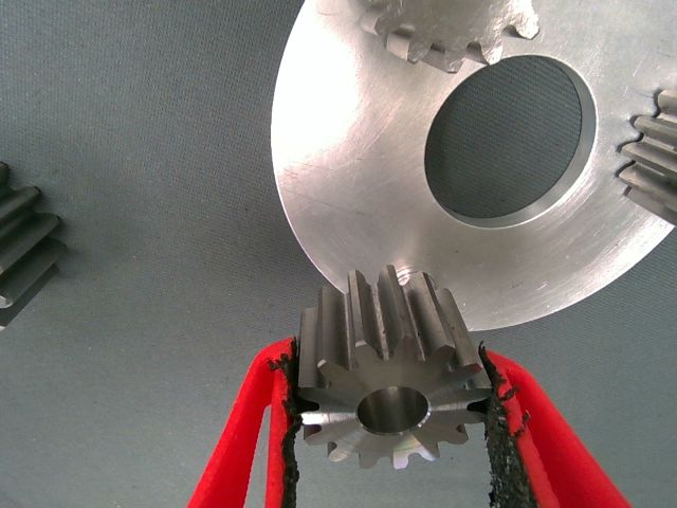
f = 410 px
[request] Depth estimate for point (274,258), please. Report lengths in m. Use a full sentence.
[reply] From the viewpoint of this photo, point (274,258) is 0.142 m away.
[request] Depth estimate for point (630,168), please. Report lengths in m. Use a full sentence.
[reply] The range from the camera to point (630,168) is 0.125 m.
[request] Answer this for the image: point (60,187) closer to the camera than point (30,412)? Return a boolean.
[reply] True
